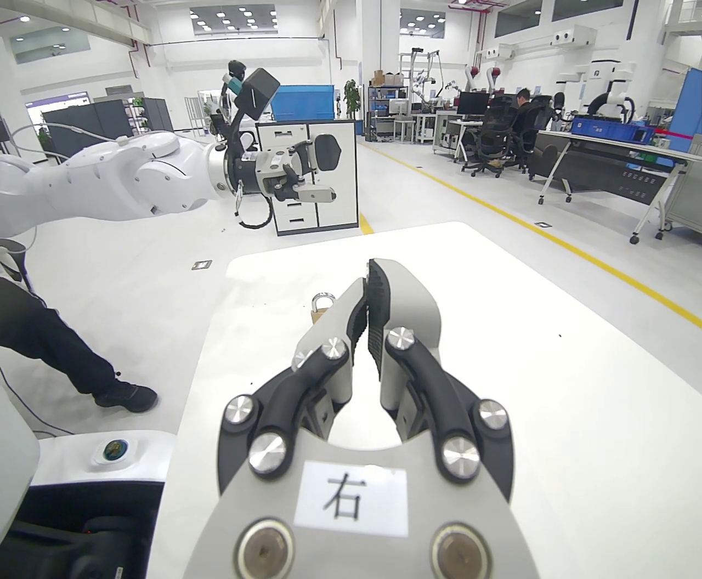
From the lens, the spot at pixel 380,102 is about 5193 mm away.
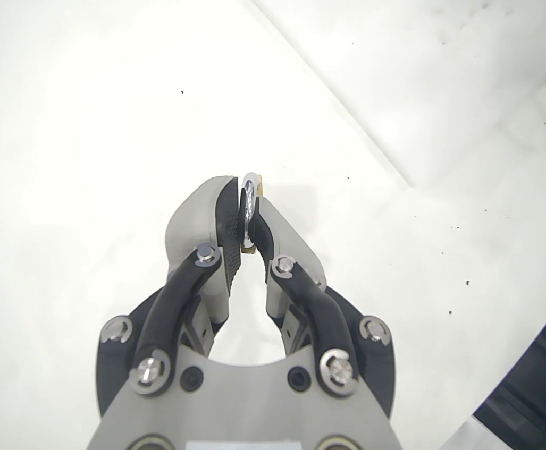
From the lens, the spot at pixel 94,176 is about 178 mm away.
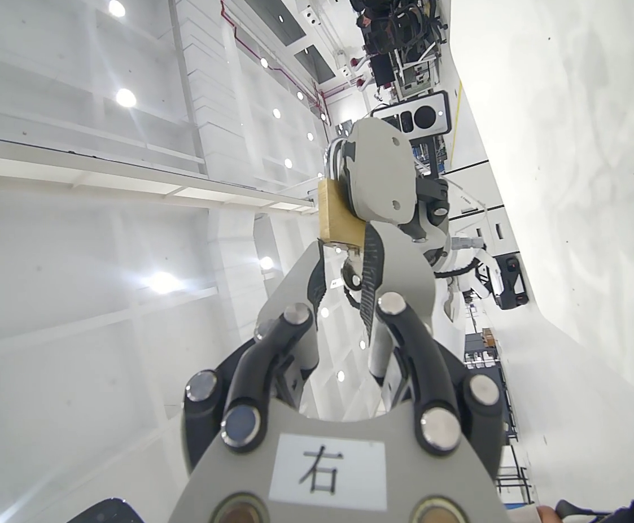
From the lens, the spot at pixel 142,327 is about 2956 mm away.
